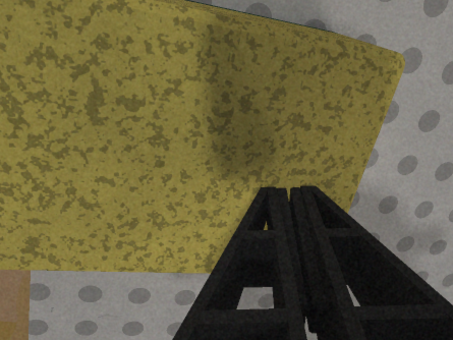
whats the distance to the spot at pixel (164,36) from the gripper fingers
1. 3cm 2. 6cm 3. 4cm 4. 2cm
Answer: 3
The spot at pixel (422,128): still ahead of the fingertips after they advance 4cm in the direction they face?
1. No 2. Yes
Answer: 2
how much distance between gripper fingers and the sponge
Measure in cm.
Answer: 4cm
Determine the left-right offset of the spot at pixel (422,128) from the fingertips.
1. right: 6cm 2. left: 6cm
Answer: 1
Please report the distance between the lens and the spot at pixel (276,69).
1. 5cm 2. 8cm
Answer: 2
